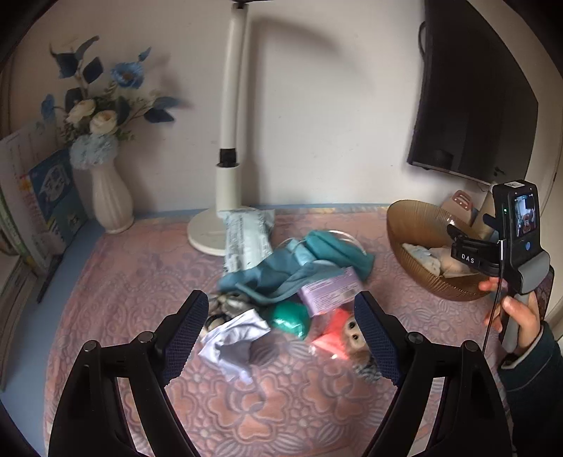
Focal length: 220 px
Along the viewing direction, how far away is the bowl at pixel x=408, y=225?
36.8 cm
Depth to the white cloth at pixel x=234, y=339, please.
19.8 cm
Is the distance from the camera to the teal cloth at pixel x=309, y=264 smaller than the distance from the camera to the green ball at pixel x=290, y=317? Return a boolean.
false
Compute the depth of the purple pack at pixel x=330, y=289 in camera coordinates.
24.8 cm
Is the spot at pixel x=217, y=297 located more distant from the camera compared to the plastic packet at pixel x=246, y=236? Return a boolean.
false
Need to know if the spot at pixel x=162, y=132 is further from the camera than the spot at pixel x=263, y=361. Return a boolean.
true
